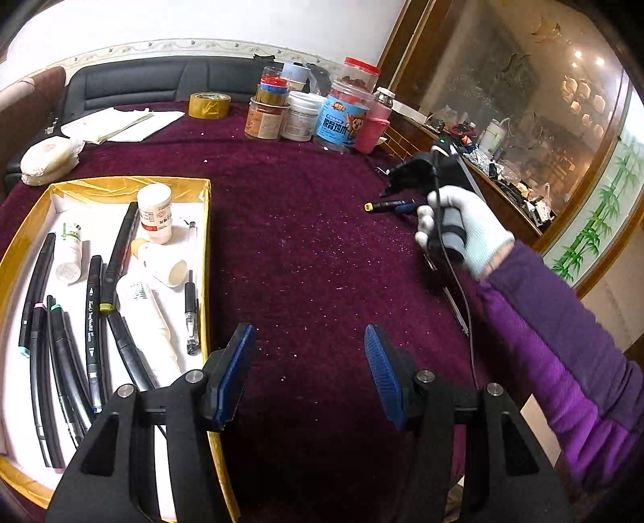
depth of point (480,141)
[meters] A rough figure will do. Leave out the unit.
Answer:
0.91
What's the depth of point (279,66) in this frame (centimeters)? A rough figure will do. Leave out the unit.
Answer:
121
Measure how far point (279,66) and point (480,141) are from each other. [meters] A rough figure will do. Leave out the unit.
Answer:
1.28
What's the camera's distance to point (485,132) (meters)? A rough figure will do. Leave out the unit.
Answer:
0.88
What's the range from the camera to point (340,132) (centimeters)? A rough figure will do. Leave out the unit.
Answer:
49
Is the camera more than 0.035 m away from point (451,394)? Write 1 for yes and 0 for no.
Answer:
1
